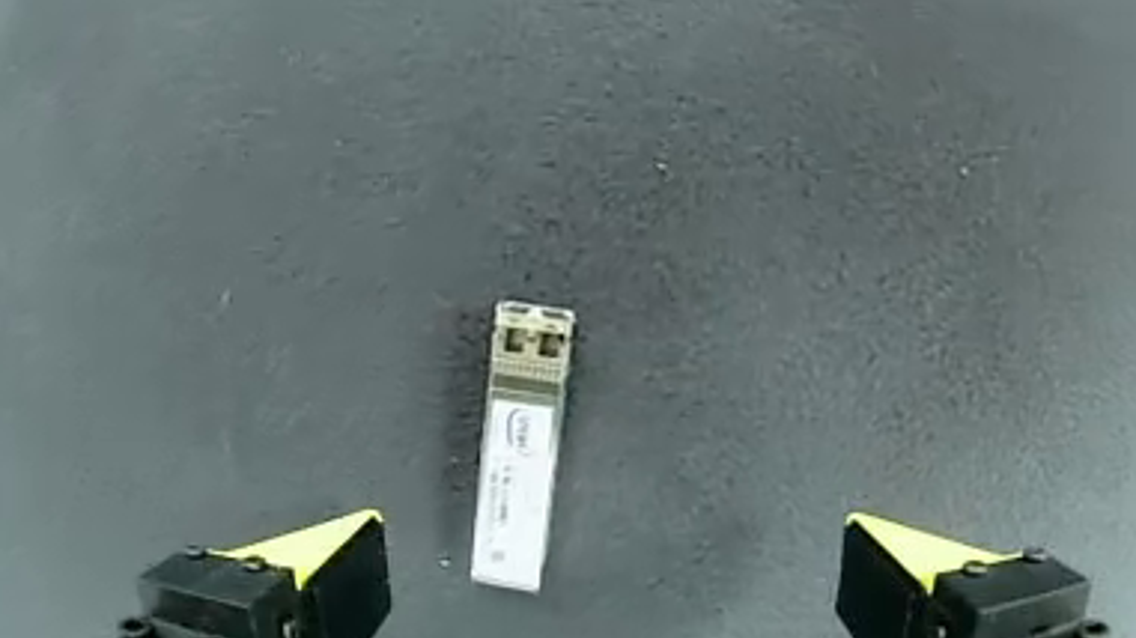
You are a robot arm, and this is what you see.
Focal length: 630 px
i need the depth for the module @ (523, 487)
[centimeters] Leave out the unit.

11.3

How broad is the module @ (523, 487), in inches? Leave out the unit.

0.6

